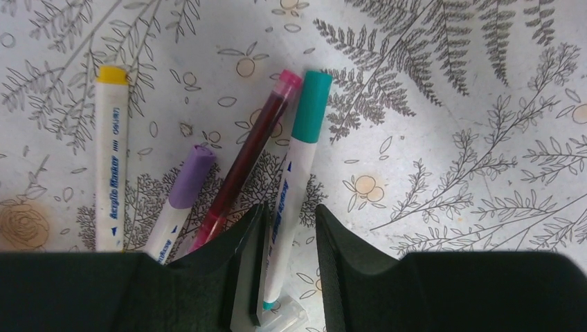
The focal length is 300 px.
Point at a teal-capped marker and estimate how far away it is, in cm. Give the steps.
Pixel: (316, 79)
Edge pixels: (279, 188), (305, 193)
Span in the image = √((305 - 279)² + (193 - 188)²) = 26 px
Physical span ≈ 1.2 cm
Depth = focal length · physical span / span in the image = 300 · 1.2 / 26 = 13.8 cm
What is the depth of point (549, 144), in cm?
14.2
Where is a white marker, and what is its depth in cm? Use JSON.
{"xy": [113, 84], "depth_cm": 12.7}
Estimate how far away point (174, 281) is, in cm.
4.4
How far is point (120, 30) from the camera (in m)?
0.131
